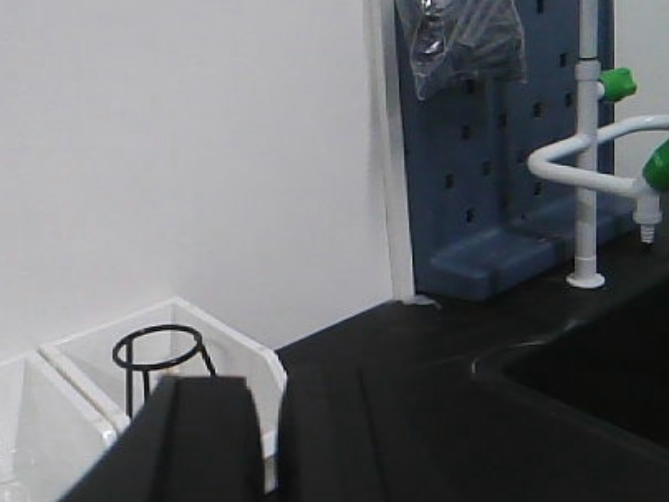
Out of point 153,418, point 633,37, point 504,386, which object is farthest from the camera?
point 633,37

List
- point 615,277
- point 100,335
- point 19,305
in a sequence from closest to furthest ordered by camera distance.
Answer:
point 19,305 < point 100,335 < point 615,277

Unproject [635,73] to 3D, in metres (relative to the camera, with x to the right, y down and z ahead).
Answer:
(0.463, -0.276, 1.311)

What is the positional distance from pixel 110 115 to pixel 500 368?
48.1 cm

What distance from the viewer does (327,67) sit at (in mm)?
921

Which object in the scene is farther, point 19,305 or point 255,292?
point 255,292

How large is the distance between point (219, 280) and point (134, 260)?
0.108 m

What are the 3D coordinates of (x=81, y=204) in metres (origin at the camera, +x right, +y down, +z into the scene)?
(-0.243, -0.044, 0.769)

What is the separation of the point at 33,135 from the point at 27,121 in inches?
0.53

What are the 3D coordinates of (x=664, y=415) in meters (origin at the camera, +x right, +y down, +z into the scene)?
(0.426, 0.212, 1.121)

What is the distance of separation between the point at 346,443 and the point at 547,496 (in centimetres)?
65.4

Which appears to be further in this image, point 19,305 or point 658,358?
point 658,358

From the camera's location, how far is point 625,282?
105.9 centimetres

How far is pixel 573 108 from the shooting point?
1.181m

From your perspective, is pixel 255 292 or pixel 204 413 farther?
pixel 255 292

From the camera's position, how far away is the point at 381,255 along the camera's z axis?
1.047 m

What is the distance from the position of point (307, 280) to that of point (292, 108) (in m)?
0.208

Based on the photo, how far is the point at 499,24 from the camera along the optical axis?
95.4 centimetres

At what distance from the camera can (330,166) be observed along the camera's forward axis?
0.958m

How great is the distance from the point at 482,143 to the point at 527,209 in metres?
0.141

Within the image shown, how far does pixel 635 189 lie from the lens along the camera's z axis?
828 millimetres

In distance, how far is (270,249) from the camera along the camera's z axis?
0.931m

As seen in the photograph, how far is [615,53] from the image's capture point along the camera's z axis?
4.154ft
